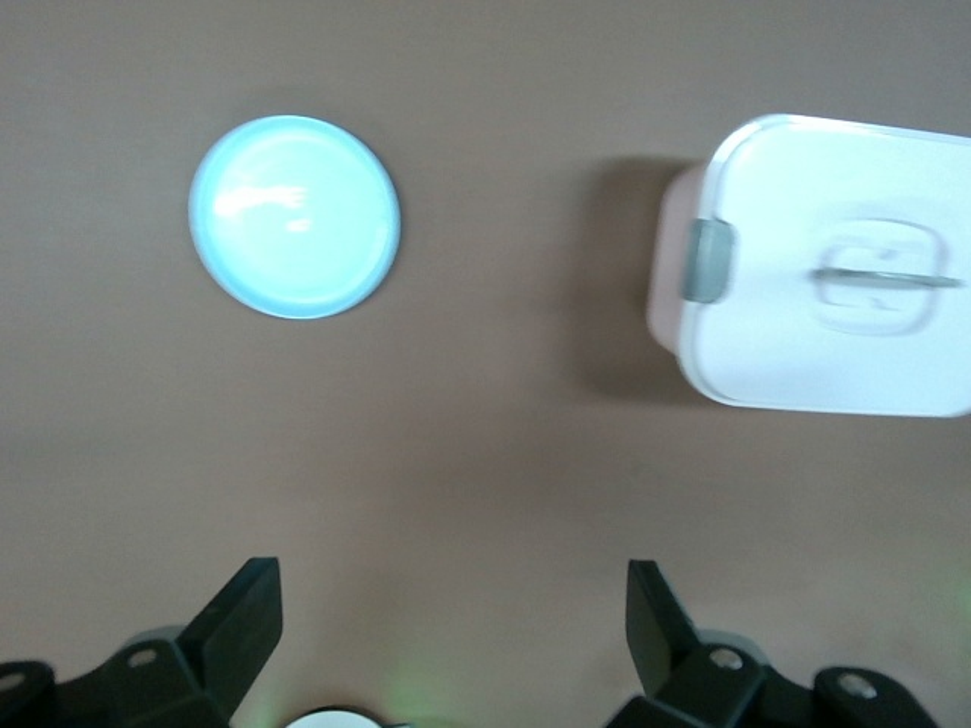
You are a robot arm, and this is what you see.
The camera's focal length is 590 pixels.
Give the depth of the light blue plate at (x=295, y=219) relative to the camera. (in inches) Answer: 22.0 inches
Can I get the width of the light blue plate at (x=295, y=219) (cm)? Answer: 19.2 centimeters
